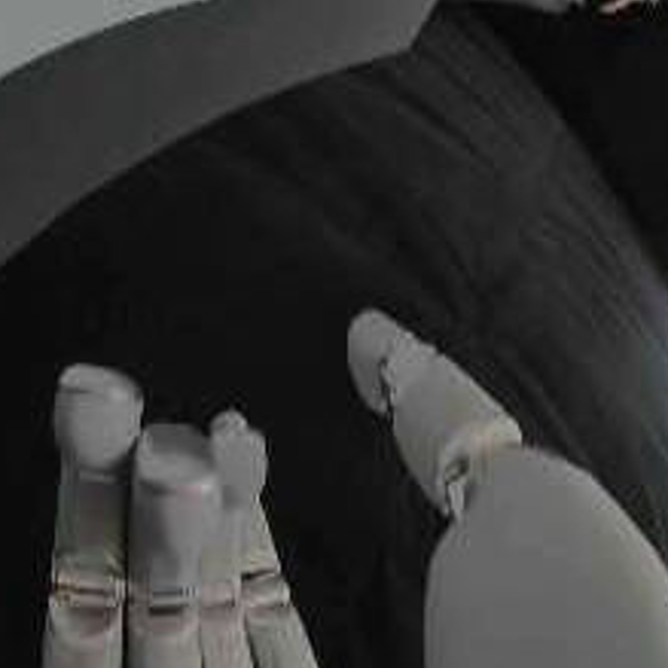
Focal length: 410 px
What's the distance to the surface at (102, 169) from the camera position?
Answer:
29.9 centimetres
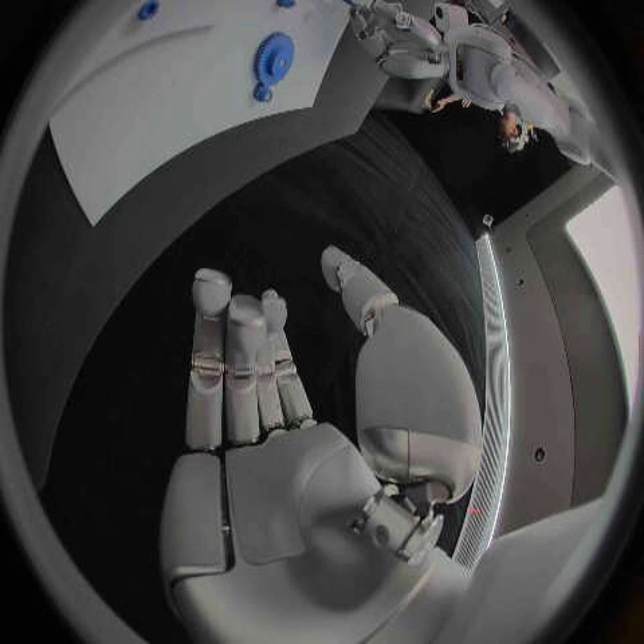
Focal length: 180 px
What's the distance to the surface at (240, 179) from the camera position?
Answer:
28.2 centimetres
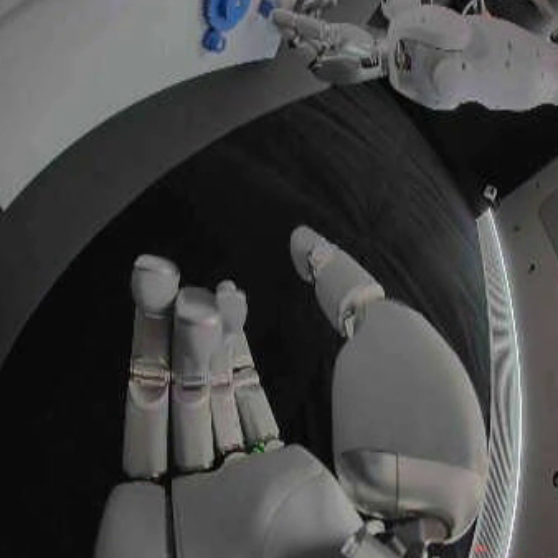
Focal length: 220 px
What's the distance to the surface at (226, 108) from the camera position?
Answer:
32.7 centimetres
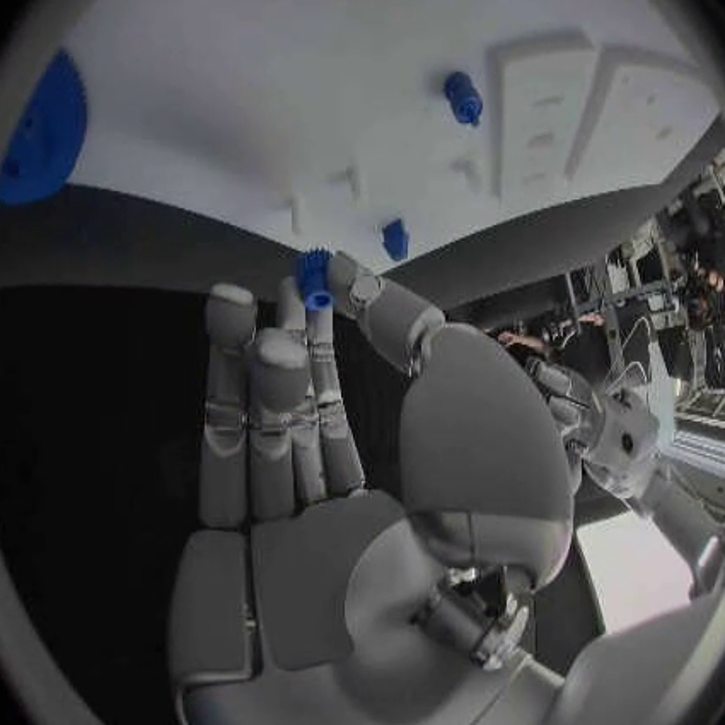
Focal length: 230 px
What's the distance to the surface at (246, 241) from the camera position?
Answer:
15.7 centimetres
